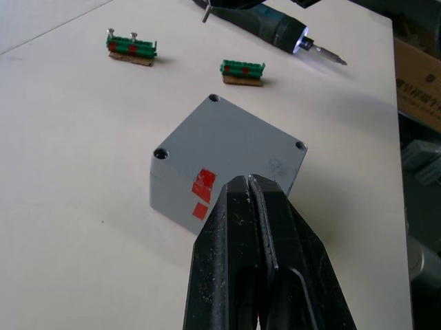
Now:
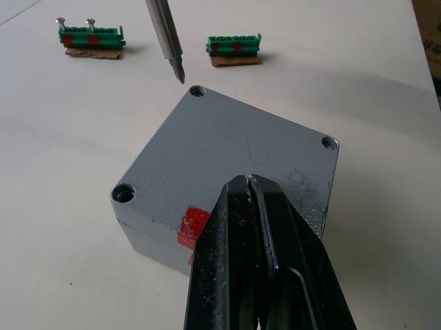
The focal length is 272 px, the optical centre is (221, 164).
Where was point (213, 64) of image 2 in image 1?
[224, 82]
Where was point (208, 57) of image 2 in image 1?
[221, 75]
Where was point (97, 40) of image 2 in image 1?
[135, 49]
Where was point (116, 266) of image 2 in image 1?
[138, 213]
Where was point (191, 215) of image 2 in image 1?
[203, 173]
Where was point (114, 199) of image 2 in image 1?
[154, 156]
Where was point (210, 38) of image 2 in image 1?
[224, 61]
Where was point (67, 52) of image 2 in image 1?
[110, 55]
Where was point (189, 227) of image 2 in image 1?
[201, 180]
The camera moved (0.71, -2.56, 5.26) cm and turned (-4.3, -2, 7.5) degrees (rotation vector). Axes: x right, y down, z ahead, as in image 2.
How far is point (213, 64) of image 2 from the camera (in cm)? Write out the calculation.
Match in image 1: (224, 82)
Lens distortion: small
Corrected for the turn = (224, 82) rotated by (4.3, 2, -7.5) degrees = (221, 59)
Parallax in x = 221 - 213 = 8 px, too small to triangulate
Estimated depth ≈ 23.8 cm
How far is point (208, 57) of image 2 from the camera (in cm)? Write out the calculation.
Match in image 1: (221, 75)
Lens distortion: small
Corrected for the turn = (221, 75) rotated by (4.3, 2, -7.5) degrees = (217, 52)
Parallax in x = 217 - 208 = 9 px, too small to triangulate
Estimated depth ≈ 24.6 cm
